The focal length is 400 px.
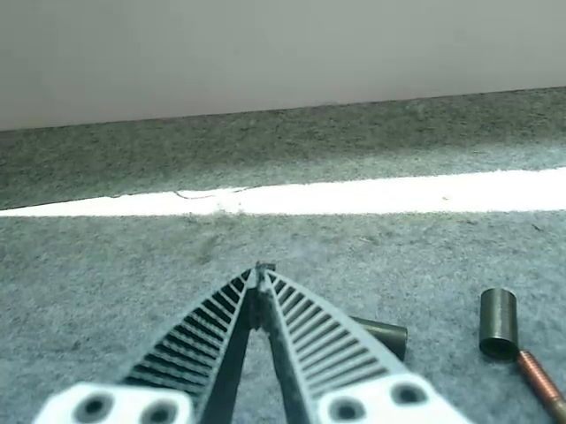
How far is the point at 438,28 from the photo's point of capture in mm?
395

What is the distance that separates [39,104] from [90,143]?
0.09 meters

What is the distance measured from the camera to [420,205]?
0.30 metres

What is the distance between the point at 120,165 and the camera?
38.5 centimetres

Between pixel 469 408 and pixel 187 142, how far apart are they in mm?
330

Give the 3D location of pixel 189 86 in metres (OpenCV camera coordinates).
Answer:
(-0.102, -0.138, 0.436)

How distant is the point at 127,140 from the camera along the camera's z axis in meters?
0.42

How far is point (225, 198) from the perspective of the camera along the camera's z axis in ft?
1.09

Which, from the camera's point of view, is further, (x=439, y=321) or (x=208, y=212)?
(x=208, y=212)

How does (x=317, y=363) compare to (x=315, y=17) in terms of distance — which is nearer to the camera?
(x=317, y=363)

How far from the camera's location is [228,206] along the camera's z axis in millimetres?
324

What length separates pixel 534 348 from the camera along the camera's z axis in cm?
21.0

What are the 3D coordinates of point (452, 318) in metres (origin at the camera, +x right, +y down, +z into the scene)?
(0.097, 0.060, 0.228)

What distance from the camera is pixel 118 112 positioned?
45.5cm

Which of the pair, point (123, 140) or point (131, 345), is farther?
point (123, 140)

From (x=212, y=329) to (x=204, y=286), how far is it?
0.549 feet

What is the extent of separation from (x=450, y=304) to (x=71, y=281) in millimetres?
248
